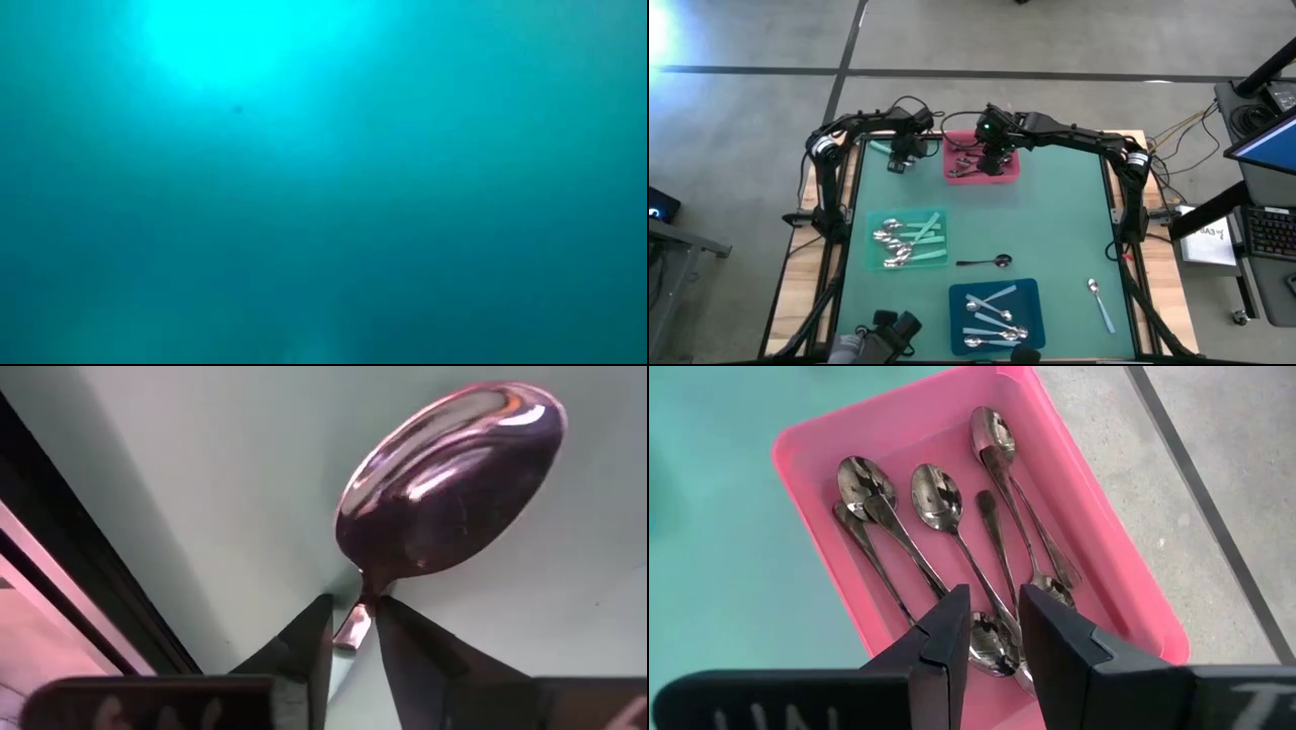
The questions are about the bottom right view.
How far forward must the end effector still travel before its fingertips come level with the pink tray at pixel <811, 442>?
12.4 cm
Estimate the sideways and vertical offset of the pink tray at pixel <811, 442> from the gripper's line of sight.
11.4 cm to the left, 4.6 cm up
